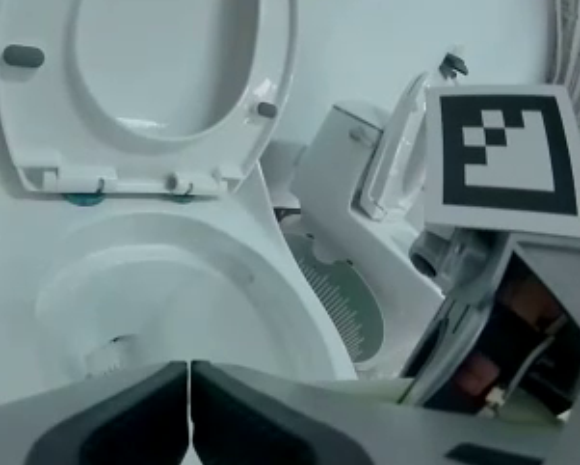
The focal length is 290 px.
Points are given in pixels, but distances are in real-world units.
Point (365,97) and point (60,336) sit about 127.7 centimetres from each other.
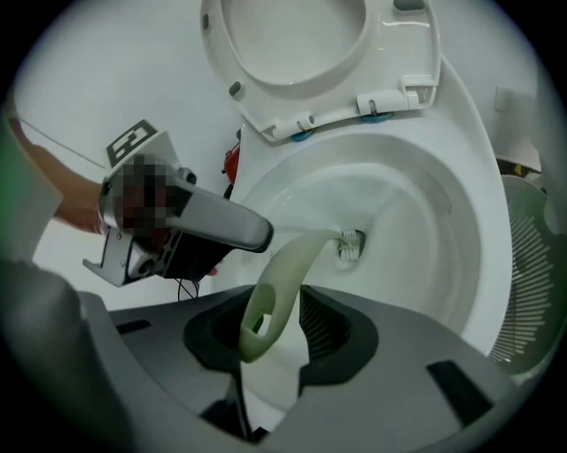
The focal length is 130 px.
Point (386,204) and point (207,234) sit about 26.2 centimetres from each other.
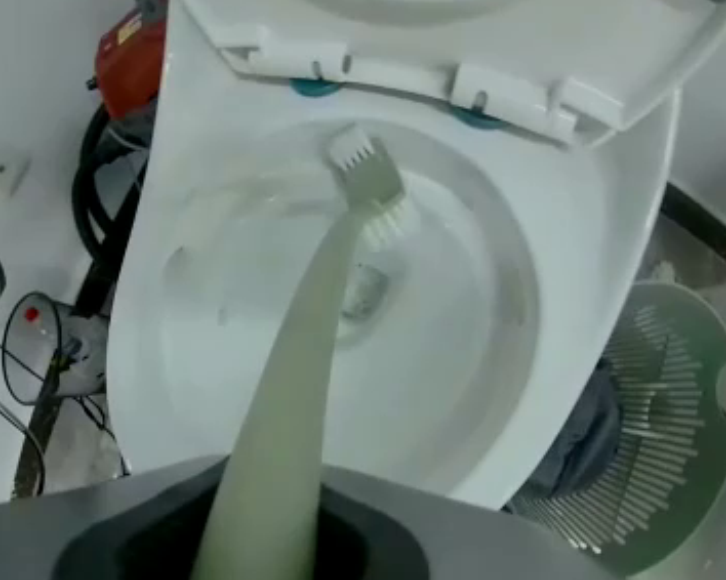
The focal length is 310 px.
Point (195,134) and point (204,156) sit about 2.9 centimetres from each other.
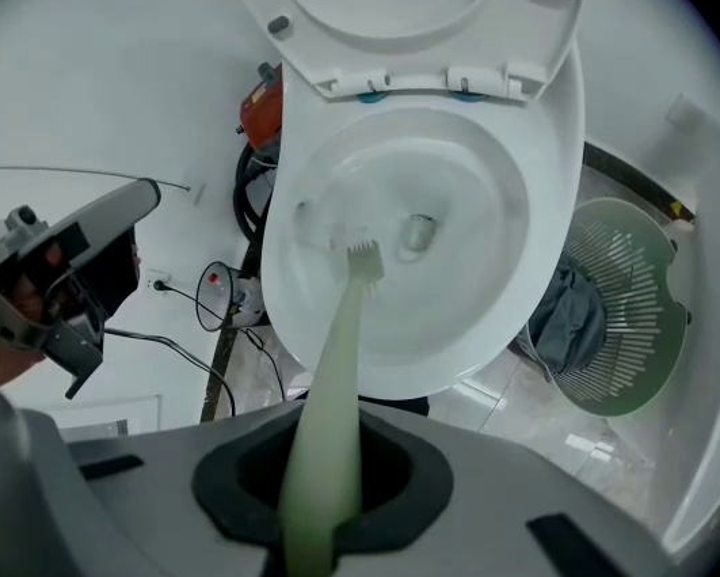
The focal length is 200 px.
Point (288,137) and point (465,185) sit about 29.6 centimetres from each other.
